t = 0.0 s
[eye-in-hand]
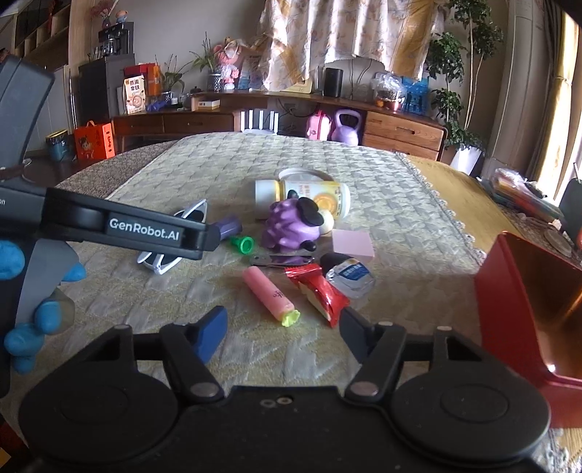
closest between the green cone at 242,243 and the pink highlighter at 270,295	the pink highlighter
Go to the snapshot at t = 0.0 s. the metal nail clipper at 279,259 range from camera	244 mm
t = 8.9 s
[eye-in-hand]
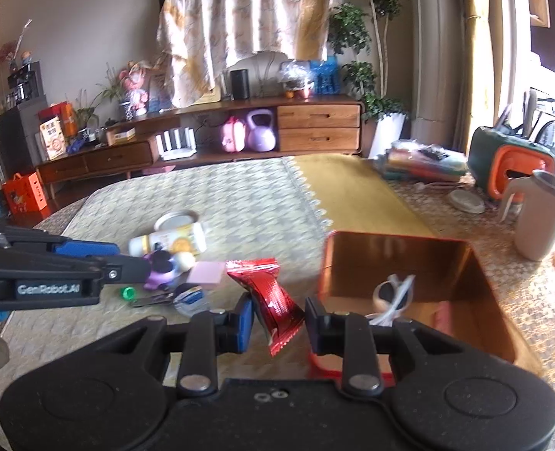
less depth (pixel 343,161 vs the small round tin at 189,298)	the small round tin at 189,298
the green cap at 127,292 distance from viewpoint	329 mm
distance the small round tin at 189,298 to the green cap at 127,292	96 mm
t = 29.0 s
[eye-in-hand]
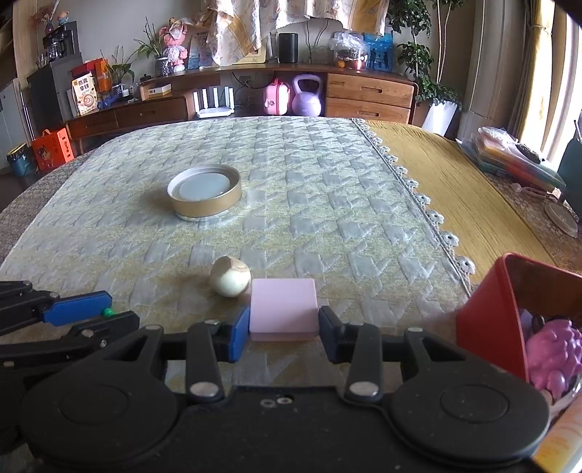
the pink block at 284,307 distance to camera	143 mm
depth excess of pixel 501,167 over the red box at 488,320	230 mm
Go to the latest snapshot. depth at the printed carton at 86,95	1403 mm
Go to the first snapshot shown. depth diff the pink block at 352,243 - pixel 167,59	-1407 mm
